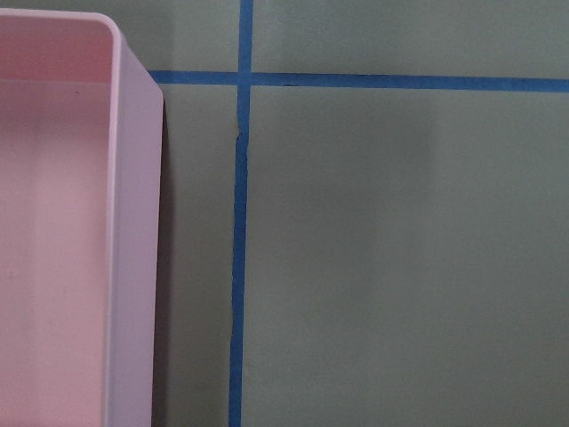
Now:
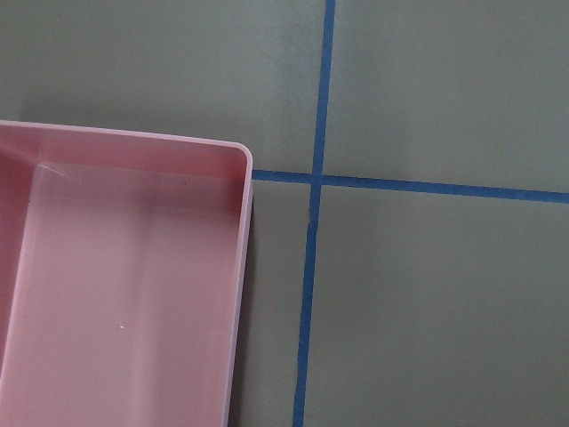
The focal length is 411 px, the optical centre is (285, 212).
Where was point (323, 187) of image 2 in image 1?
[253, 88]
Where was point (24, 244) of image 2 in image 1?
out of view
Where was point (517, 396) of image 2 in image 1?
[499, 333]
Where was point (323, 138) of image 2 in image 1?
[250, 24]
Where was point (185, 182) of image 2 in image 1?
[76, 92]
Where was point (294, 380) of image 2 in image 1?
[228, 327]
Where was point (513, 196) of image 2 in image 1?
[497, 87]
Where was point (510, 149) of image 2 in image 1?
[494, 24]
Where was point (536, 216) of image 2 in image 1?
[526, 112]
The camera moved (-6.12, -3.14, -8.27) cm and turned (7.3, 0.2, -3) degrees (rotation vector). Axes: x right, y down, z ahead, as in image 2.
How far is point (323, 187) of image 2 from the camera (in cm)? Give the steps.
In image 1: (253, 88)
Lens distortion: small
Without the rotation = (253, 88) rotated by (-7.3, -0.2, 3) degrees = (258, 142)
Shift in x = 258 - 323 = -65 px
Pixels from centre = 258 - 285 = -27 px
Depth = (focal length * move right - pixels from centre * move ahead) / shift = (411 * (-6.12) - (-27) * (-8.27)) / (-65) = (-2515.32 - 223.29) / (-65) = -2738.61 / (-65) = 42.1 cm
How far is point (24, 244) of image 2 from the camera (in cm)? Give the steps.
In image 1: out of view, so can't triangulate
Depth by eye: about 41.2 cm
